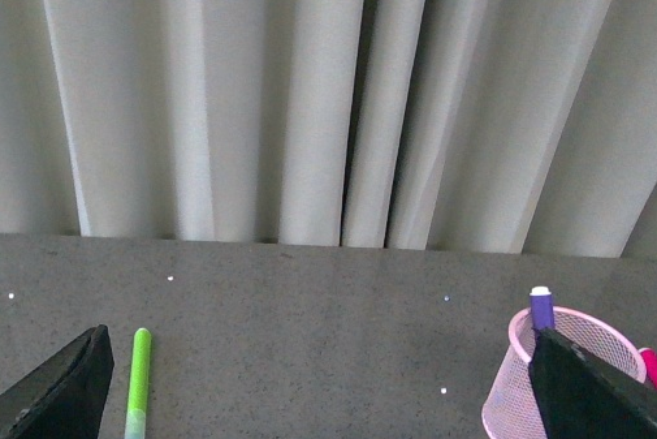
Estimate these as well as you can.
For alignment with the purple pen, what lateral step should the arm take? Measure in centimeters. Just the number. Count right as positive.
=> 19.7
How much more must the gripper move forward for its fingers to be level with the purple pen? Measure in centimeters. Just the number.
=> 24.1
